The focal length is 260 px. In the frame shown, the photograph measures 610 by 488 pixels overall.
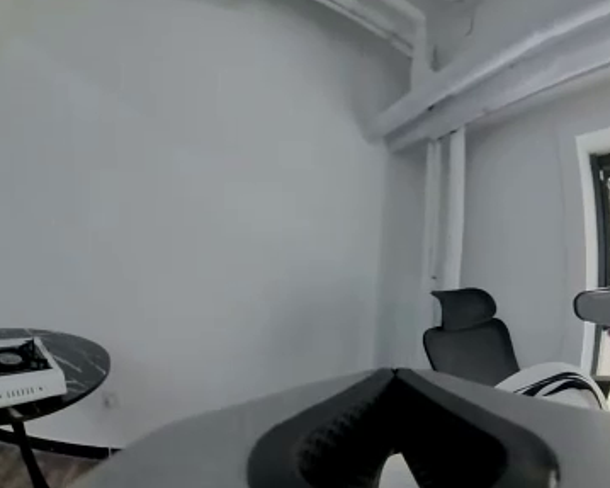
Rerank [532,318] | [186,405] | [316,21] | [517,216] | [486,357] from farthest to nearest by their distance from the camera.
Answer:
[316,21] > [186,405] > [517,216] > [532,318] > [486,357]

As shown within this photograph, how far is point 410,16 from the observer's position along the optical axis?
1275 mm

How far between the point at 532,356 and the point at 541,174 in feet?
3.147

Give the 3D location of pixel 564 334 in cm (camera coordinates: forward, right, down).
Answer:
(72.9, 113.5, 43.4)

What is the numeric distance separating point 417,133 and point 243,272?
135.9 cm

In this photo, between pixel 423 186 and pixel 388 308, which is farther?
pixel 423 186

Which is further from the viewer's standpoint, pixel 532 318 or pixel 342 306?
pixel 342 306

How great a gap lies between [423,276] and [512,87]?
3.759 feet

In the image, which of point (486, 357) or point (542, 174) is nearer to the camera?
point (486, 357)

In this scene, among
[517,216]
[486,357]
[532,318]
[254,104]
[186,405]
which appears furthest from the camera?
[254,104]

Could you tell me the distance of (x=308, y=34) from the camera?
1.612 m

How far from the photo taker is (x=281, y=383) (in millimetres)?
1451

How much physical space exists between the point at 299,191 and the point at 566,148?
1.497m

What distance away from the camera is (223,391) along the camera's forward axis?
1.354 metres

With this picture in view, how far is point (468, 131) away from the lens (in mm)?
1375

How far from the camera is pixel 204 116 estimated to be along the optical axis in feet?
4.599

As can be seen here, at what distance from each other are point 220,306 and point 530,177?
1.793 meters

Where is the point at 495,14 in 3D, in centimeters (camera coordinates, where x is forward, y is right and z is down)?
(102.5, 110.4, -156.6)

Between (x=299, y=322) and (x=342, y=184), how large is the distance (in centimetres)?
89.6

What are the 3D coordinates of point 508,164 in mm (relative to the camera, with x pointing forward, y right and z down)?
(1093, 1108, -471)

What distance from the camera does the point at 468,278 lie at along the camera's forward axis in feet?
4.238

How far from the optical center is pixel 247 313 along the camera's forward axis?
1428 mm

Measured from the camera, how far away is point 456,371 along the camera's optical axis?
0.723 m
